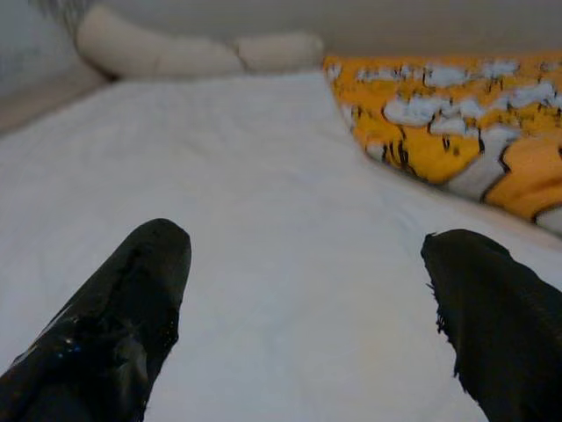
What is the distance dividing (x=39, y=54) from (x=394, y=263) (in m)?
1.007

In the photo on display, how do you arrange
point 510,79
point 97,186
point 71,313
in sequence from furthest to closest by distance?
point 510,79, point 97,186, point 71,313

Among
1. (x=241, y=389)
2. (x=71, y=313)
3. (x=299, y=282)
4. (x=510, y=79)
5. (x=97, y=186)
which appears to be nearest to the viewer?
(x=71, y=313)

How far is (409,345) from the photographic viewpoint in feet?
0.932

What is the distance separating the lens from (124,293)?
0.219 ft

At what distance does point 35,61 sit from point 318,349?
1.001 meters

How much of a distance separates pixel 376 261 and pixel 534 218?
0.182m

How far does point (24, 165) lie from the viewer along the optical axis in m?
0.610

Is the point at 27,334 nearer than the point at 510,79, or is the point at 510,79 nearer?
the point at 27,334

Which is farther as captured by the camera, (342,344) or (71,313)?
(342,344)

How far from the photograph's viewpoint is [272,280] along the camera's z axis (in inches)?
13.83

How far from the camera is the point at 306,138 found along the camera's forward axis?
638 millimetres

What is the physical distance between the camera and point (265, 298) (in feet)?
1.087

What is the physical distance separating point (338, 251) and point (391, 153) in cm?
19.6

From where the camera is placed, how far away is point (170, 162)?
58.8cm

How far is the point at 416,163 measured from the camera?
472 millimetres

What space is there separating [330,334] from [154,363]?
243 mm

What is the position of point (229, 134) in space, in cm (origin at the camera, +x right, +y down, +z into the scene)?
(-9.8, -14.3, 68.0)

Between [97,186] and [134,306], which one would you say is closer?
[134,306]

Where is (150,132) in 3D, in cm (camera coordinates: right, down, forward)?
(-26.0, -15.4, 71.2)

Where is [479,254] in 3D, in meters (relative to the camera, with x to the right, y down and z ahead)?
(0.047, 0.011, 0.084)

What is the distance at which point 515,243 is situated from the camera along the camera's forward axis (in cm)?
37.1

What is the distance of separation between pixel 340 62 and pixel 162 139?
64.2 centimetres
